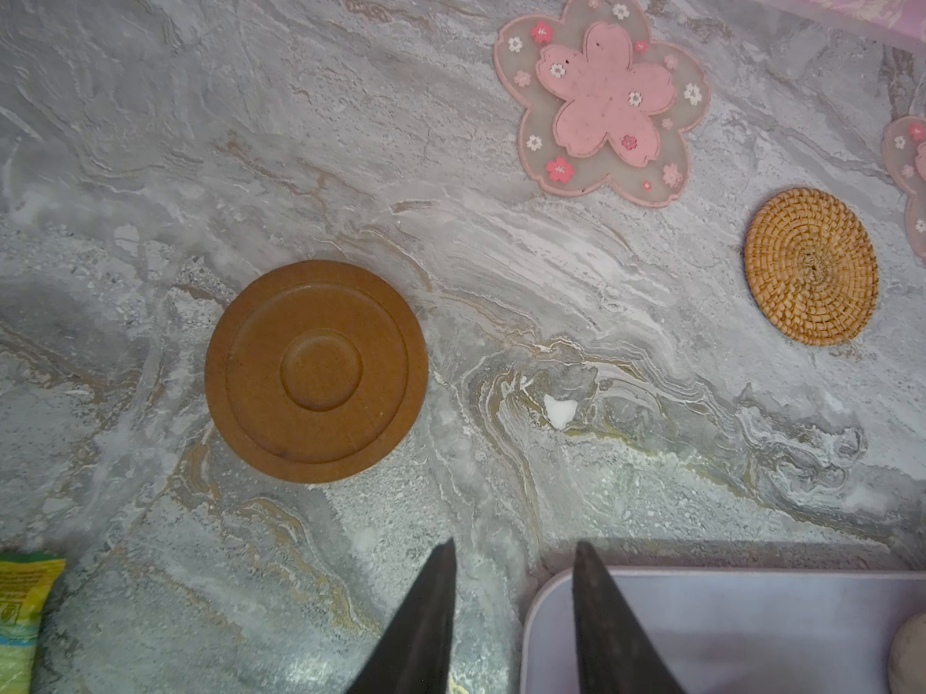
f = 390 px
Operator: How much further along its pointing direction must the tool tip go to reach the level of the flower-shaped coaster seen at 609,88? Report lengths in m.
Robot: 0.250 meters forward.
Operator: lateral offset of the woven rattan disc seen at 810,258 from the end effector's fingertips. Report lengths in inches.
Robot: Looks like 8.3 inches to the right.
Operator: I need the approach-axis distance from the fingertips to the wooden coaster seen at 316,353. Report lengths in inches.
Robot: That'd be 4.8 inches.
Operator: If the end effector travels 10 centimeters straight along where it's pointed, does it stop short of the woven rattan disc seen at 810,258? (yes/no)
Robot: yes
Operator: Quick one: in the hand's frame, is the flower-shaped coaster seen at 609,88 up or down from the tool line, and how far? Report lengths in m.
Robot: The gripper should go 0.112 meters up.
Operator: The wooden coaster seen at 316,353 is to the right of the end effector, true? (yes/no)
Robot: no
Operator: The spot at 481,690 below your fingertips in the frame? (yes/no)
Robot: Yes.
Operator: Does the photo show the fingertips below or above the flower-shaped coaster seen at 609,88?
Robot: The fingertips appear below the flower-shaped coaster seen at 609,88 in the photo.
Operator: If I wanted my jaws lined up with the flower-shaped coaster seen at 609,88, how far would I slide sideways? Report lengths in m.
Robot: 0.065 meters to the right, approximately.
